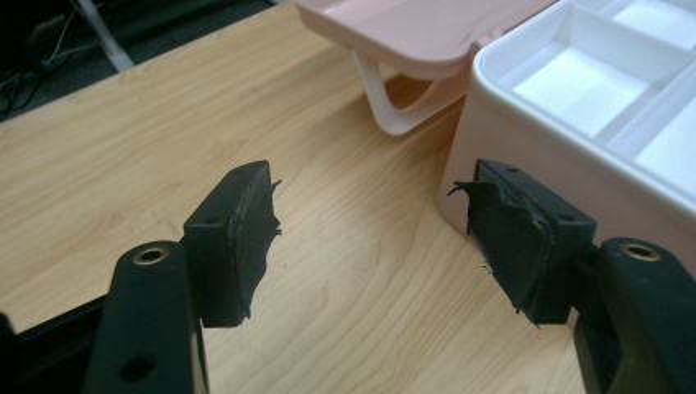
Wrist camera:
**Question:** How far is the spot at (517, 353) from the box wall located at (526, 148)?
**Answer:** 0.134 m

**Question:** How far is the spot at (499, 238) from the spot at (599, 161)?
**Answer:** 0.090 m

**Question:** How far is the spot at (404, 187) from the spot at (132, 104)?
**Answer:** 0.291 m

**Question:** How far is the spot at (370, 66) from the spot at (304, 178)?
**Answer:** 0.105 m

